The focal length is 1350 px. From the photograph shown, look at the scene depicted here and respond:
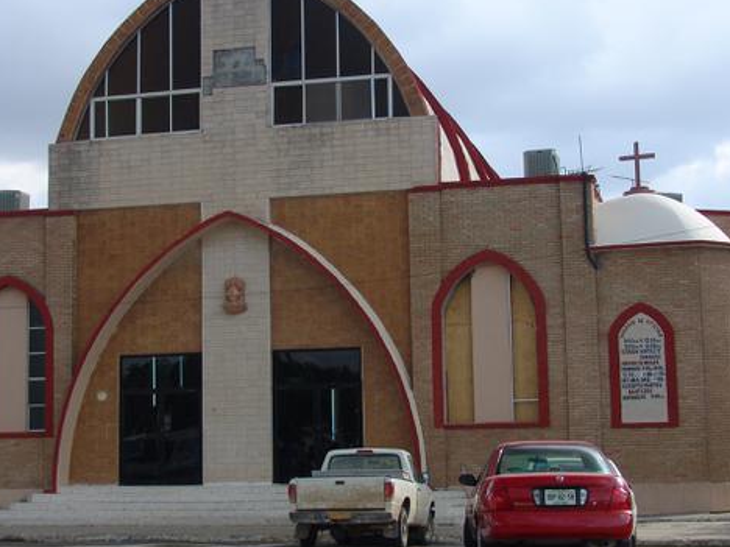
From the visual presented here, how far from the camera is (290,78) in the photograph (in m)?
30.8

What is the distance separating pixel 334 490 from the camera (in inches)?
765

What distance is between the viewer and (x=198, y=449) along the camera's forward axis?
30158 mm

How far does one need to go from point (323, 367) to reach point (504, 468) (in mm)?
14148

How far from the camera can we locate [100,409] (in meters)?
30.6

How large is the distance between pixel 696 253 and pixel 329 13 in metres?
9.86

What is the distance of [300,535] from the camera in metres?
20.3

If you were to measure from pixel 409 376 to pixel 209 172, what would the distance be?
656 cm

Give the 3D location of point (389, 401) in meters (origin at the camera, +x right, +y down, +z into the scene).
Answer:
(0.52, 2.78, 29.43)

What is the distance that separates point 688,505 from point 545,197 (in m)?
7.01

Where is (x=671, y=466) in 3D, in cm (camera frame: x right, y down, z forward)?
(618, 390, 2745)

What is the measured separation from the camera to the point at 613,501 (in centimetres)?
1465

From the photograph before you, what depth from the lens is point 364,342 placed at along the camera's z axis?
97.3ft

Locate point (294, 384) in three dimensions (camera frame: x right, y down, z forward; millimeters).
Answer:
(-1572, 2449, 29908)

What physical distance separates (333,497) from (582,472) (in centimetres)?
523

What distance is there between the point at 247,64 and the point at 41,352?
8.16m

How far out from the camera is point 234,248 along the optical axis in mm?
30501

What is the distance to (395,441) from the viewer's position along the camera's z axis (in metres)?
29.3
